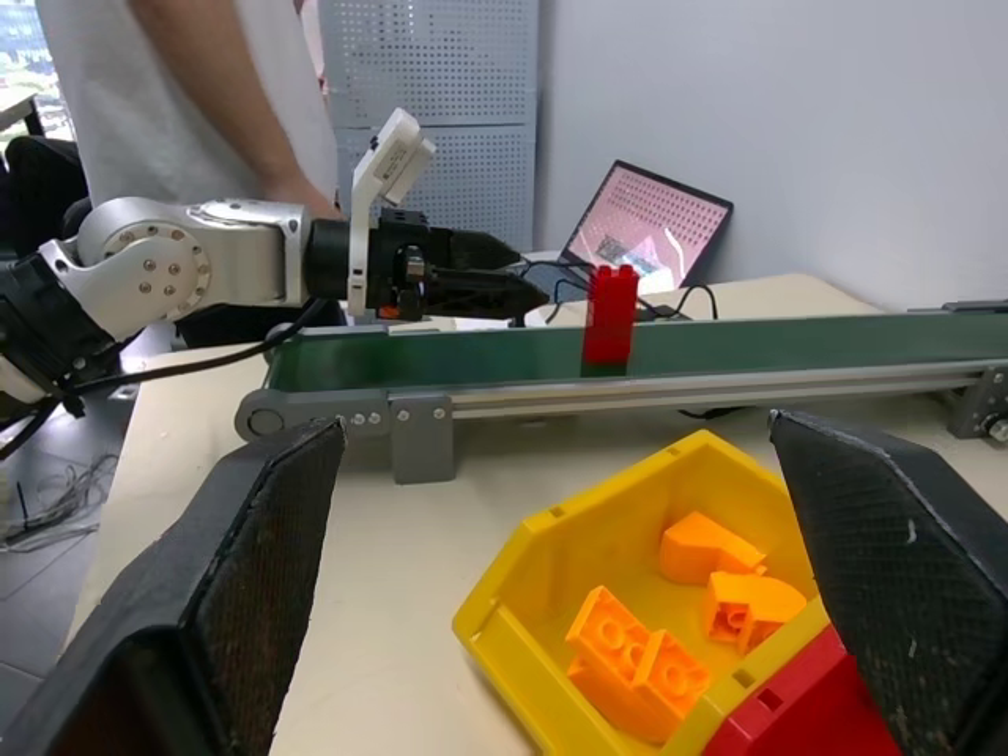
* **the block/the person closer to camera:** the block
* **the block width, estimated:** 0.033 metres
